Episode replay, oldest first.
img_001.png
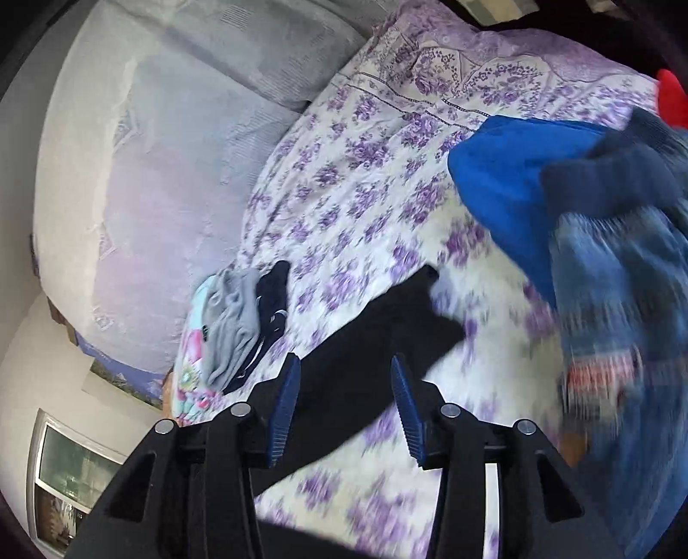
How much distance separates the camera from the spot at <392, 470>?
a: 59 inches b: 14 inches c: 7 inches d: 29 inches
c
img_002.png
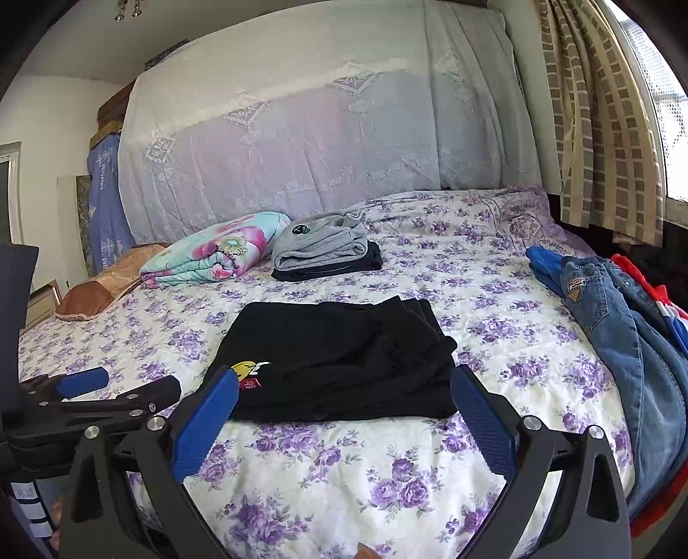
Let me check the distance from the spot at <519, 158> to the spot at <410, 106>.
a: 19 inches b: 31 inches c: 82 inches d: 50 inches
a
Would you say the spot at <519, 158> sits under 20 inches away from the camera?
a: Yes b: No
b
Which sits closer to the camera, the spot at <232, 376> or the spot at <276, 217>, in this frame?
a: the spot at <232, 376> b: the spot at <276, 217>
a
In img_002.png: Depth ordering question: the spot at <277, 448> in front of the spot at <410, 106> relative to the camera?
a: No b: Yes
b
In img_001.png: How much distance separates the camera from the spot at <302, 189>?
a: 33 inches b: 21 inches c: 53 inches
b
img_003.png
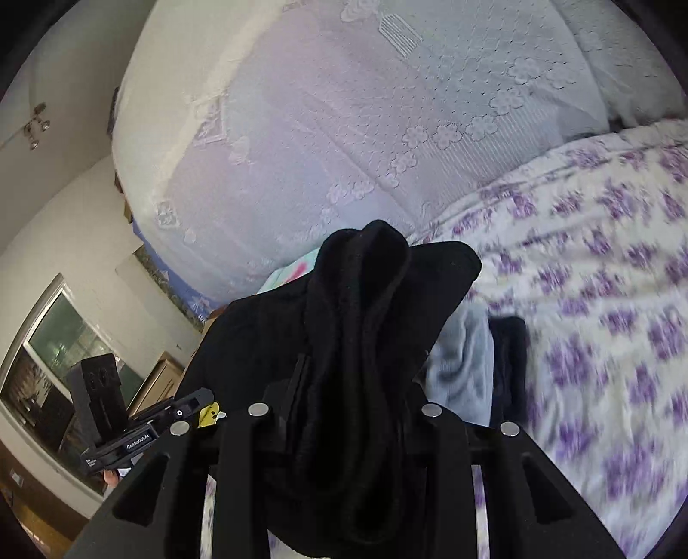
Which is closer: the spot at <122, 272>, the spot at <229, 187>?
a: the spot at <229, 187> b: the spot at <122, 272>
a
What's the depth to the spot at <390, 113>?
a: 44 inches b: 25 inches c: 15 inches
c
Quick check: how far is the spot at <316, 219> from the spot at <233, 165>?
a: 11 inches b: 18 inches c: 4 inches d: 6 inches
a
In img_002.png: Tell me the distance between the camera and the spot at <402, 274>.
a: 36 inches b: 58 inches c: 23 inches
c
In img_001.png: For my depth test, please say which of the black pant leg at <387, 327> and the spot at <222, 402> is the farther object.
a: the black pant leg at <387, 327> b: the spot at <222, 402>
b
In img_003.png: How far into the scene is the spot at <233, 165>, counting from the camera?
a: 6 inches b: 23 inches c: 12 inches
b
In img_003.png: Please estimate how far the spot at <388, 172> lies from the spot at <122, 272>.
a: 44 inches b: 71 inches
b
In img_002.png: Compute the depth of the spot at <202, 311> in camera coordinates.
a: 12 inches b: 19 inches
b
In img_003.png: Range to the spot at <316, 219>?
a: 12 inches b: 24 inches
b
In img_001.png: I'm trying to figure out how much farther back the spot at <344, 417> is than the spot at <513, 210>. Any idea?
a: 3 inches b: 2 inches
a
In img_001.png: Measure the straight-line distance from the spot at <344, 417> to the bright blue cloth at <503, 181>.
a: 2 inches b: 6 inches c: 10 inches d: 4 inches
c
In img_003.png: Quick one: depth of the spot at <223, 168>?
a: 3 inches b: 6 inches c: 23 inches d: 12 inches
c
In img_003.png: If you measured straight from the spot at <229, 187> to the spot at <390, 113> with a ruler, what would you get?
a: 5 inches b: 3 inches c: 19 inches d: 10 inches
c
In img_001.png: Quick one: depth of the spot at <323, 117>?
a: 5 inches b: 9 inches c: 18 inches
c
